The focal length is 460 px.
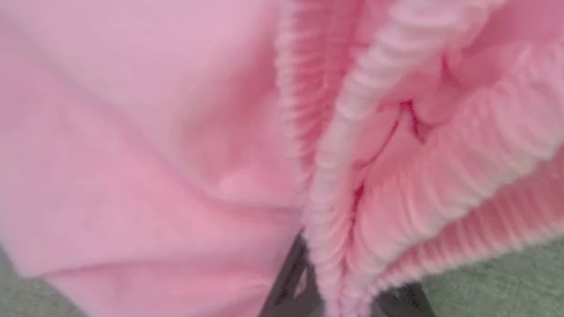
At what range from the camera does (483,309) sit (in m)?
0.087

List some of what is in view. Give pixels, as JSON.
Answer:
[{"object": "waistband", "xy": [476, 134]}]

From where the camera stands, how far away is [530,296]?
85 millimetres

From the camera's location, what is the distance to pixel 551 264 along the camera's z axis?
8.4cm

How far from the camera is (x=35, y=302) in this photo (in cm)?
12.6
